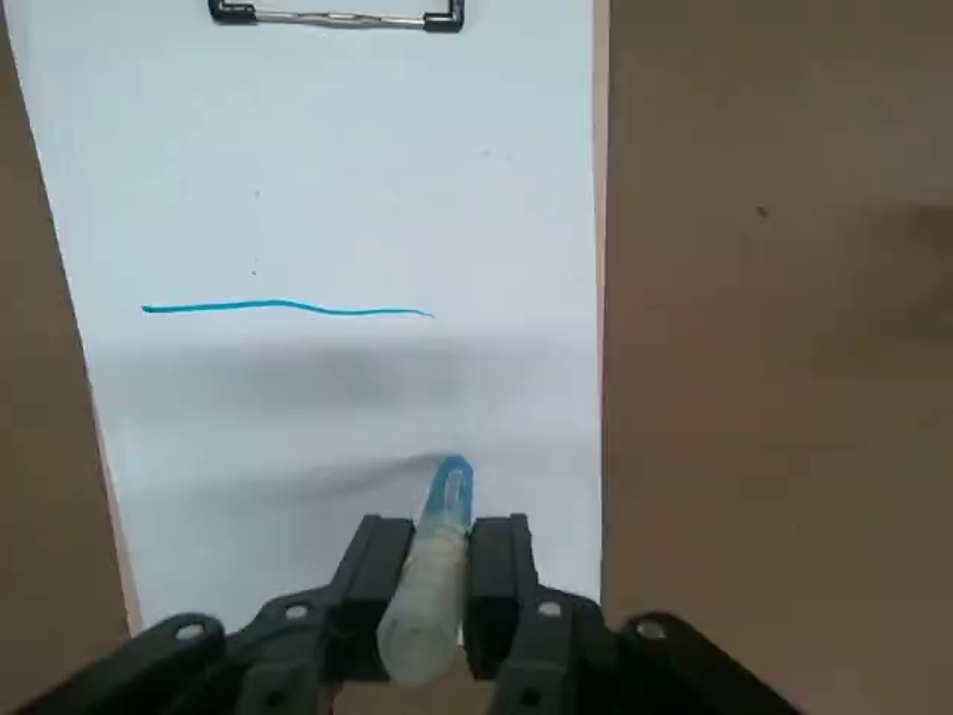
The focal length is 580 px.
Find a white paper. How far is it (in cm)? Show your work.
Position in the image: (343, 192)
Edges: (75, 315), (595, 309)
Size in pixels = sqrt((595 - 75)**2 + (315 - 309)**2) = 520 px
Real size ~ 21.7 cm
Distance from the camera = focal length * real size / size in pixels = 580 * 21.7 / 520 = 24.2 cm
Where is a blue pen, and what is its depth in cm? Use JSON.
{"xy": [434, 557], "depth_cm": 12.4}
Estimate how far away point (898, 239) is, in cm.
30.0
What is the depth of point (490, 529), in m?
0.140
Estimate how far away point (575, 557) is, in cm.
29.4
